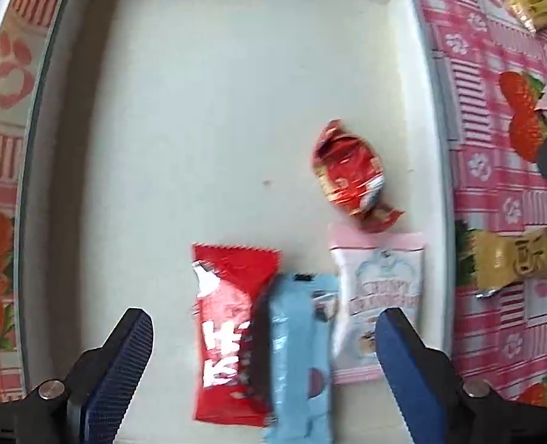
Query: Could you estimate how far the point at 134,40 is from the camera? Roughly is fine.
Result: Approx. 18 cm
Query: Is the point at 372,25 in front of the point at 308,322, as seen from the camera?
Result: Nope
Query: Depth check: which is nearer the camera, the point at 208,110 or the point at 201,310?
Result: The point at 201,310
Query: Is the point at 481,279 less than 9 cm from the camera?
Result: Nope
